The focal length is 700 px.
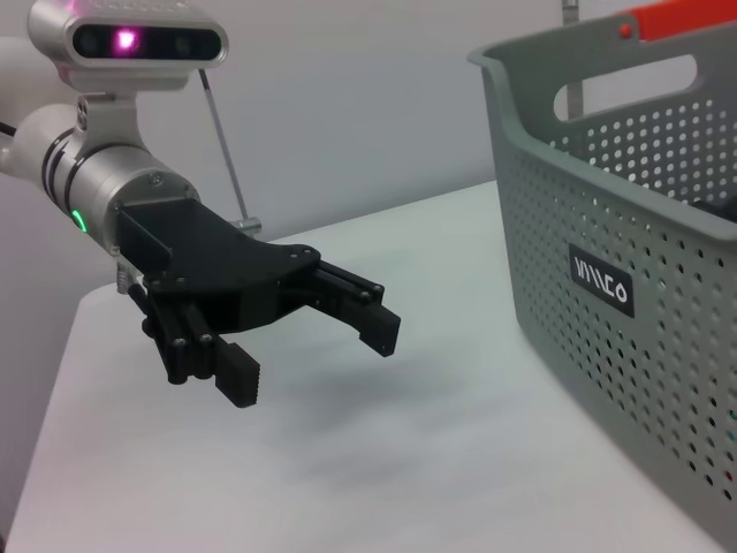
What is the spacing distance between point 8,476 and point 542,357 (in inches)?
27.00

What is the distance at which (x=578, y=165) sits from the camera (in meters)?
0.32

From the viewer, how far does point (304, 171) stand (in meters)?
0.76

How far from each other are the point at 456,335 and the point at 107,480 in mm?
253

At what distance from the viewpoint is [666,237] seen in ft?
0.90

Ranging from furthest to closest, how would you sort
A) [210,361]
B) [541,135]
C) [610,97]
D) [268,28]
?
[610,97] → [268,28] → [541,135] → [210,361]

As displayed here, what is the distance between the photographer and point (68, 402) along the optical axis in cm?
54.0

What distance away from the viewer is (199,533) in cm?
38.3

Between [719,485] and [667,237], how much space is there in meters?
0.11

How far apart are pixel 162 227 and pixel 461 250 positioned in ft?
1.08

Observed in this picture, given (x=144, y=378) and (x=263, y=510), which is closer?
(x=263, y=510)

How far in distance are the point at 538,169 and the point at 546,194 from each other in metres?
0.01

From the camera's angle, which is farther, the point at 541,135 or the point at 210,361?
the point at 541,135

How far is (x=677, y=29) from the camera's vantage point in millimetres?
487

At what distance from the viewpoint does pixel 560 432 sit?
39.7 cm

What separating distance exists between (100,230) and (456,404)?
0.770ft

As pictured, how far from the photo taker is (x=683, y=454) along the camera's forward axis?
1.011 feet

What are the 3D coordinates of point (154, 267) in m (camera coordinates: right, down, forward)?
(-0.114, -0.006, 0.360)

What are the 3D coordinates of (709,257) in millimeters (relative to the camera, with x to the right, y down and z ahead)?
(120, -8, 252)

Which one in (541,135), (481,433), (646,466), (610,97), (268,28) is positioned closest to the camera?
(646,466)

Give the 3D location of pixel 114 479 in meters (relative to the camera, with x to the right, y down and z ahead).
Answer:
(-0.164, 0.126, 0.441)

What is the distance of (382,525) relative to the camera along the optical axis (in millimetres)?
361
